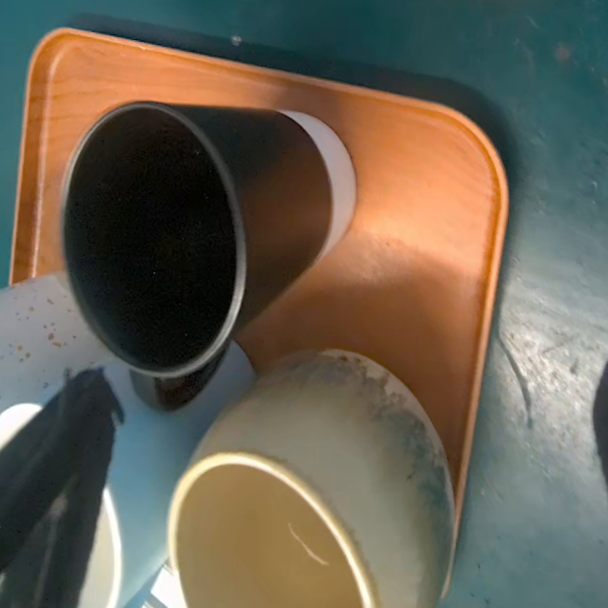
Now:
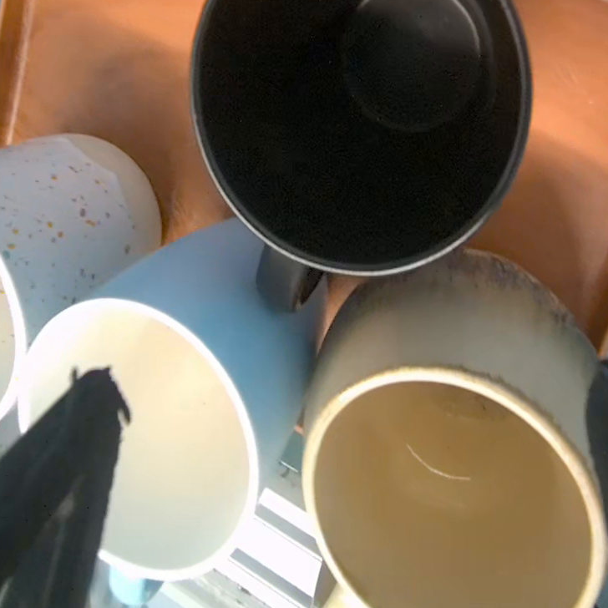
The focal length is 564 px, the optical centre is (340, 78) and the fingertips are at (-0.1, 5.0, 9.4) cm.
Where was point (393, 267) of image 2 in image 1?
[192, 363]
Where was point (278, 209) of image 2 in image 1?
[126, 326]
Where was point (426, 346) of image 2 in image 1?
[260, 434]
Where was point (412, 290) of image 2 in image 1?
[272, 384]
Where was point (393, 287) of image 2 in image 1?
[264, 380]
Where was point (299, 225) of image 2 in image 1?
[138, 337]
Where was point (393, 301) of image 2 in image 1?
[260, 392]
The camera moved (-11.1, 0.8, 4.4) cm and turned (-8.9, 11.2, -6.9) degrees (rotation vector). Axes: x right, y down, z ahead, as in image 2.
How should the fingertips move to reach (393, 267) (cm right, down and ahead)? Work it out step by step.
Same point in image 1: (192, 363)
Lens distortion: small
Without the rotation = (192, 363) rotated by (8.9, -11.2, 6.9) degrees = (50, 251)
Shift in x = 50 - 393 = -343 px
Pixels from centre = 50 - 340 = -290 px
Depth = (focal length * move right - pixels from centre * move ahead) / shift = (564 * (-11.1) - (-290) * 4.4) / (-343) = (-6260.4 - (-1276)) / (-343) = -4984.4 / (-343) = 14.5 cm
Right of the camera ≈ 1.4 cm
Down from the camera ≈ 4.6 cm
Offset = (right, down, depth) - fingertips = (1.4, 4.6, 14.5) - (-0.1, 5.0, 9.4) = (1.5, -0.4, 5.1) cm
Between the fingers? no
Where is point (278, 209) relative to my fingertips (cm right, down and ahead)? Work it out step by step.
Same point in image 1: (126, 326)
Lens distortion: small
Without the rotation = (126, 326) rotated by (8.9, -11.2, 6.9) degrees = (-22, 212)
Shift in x = -22 - 278 = -300 px
Pixels from centre = -22 - 340 = -362 px
Depth = (focal length * move right - pixels from centre * move ahead) / shift = (564 * (-11.1) - (-362) * 4.4) / (-300) = (-6260.4 - (-1592.8)) / (-300) = -4667.6 / (-300) = 15.6 cm
Right of the camera ≈ -1.7 cm
Down from the camera ≈ 3.4 cm
Offset = (right, down, depth) - fingertips = (-1.7, 3.4, 15.6) - (-0.1, 5.0, 9.4) = (-1.6, -1.6, 6.2) cm
Between the fingers? no
